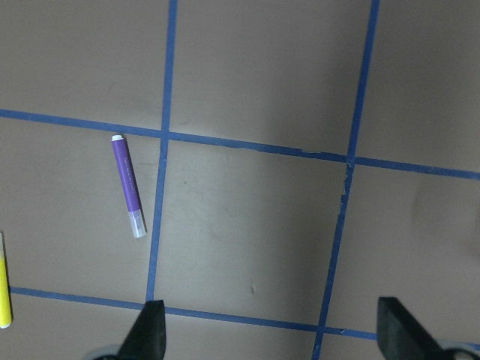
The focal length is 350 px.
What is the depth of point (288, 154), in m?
0.448
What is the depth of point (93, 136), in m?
0.443
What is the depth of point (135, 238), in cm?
46.6
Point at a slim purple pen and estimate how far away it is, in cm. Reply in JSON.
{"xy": [118, 142], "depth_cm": 43.2}
